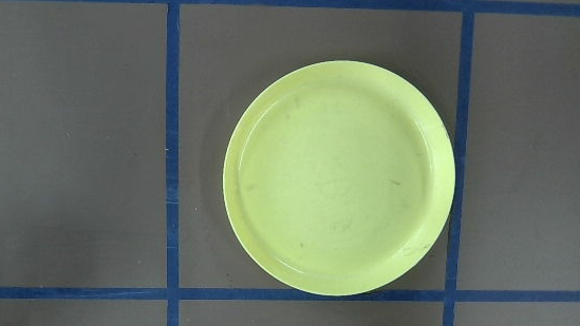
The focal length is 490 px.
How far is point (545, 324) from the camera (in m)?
0.429
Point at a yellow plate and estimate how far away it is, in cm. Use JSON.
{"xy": [339, 178], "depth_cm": 40.3}
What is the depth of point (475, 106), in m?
0.402
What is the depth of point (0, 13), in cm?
37.9
